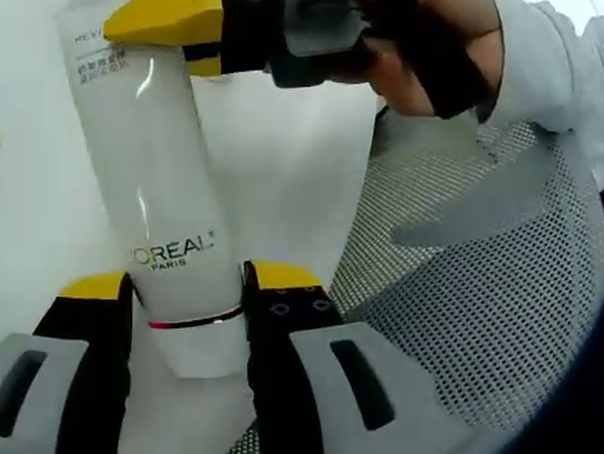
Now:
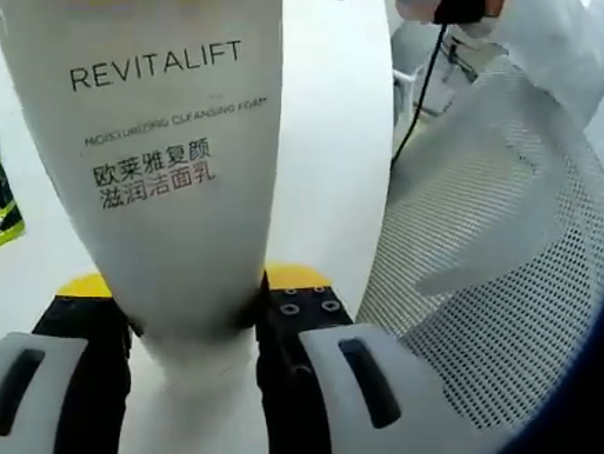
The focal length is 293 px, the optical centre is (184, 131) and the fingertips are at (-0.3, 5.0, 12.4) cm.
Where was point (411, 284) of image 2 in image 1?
[390, 234]
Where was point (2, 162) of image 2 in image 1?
out of view
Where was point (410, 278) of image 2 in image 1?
[390, 230]
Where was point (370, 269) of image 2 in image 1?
[352, 221]
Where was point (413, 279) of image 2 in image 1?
[392, 232]
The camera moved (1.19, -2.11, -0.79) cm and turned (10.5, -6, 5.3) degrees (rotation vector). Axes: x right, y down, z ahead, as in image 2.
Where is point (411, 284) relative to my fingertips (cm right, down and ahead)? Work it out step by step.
In image 1: (390, 234)
Lens distortion: too large to triangulate
Depth by eye ≈ 13.6 cm
Right of the camera ≈ 15.8 cm
Down from the camera ≈ 10.6 cm
From the fingertips = (right, down, depth) - fingertips = (15.8, 10.6, 13.6) - (-0.3, 5.0, 12.4) = (16.1, 5.6, 1.2) cm
Would the fingertips close on that exact spot? no
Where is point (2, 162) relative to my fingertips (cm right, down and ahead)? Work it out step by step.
In image 1: out of view, so can't triangulate
Depth by eye ≈ 23.6 cm
Right of the camera ≈ -17.2 cm
Down from the camera ≈ 2.9 cm
From the fingertips = (right, down, depth) - fingertips = (-17.2, 2.9, 23.6) - (-0.3, 5.0, 12.4) = (-16.9, -2.1, 11.2) cm
Would the fingertips close on that exact spot? no
